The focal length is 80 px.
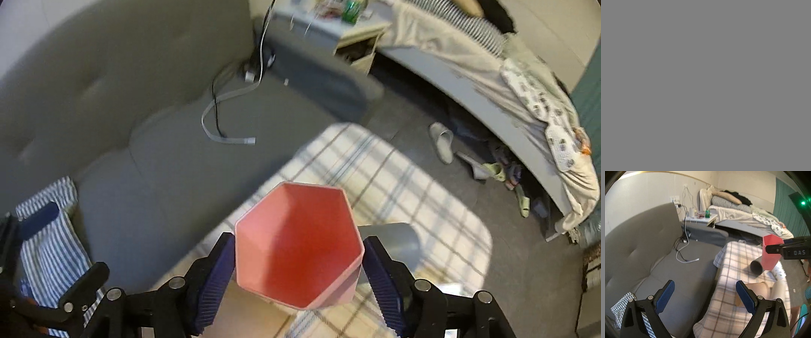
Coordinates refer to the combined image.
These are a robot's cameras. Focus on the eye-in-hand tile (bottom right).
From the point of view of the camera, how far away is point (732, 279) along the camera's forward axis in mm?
288

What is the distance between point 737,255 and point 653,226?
635 mm

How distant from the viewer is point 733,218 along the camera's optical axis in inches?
48.16

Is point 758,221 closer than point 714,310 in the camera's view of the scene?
No

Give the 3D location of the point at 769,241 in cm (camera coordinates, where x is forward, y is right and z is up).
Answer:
(16.1, 17.9, 4.8)

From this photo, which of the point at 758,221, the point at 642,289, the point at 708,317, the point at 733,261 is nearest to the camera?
the point at 708,317

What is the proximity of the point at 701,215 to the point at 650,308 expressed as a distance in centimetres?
122.1

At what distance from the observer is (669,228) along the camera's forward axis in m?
0.65

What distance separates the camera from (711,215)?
3.815 ft

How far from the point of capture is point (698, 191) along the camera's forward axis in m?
1.04

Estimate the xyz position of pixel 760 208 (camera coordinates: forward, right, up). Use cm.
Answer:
(178.2, 189.1, 172.4)

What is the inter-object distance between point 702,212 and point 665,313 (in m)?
1.37

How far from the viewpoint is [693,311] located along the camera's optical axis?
1.208 feet

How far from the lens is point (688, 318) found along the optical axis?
1.101ft

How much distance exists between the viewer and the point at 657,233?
54.3 cm

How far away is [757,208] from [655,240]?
2.22 m

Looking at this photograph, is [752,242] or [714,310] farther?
[752,242]

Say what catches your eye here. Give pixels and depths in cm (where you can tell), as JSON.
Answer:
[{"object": "plaid-covered table", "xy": [733, 261], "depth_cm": 36.1}, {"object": "grey cup", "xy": [756, 267], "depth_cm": 30.2}, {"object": "pink cup", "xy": [770, 255], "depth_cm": 14.0}, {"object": "bed", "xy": [746, 217], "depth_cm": 112.3}, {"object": "tan cup", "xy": [758, 291], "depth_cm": 16.7}, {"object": "white cup", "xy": [780, 289]}]
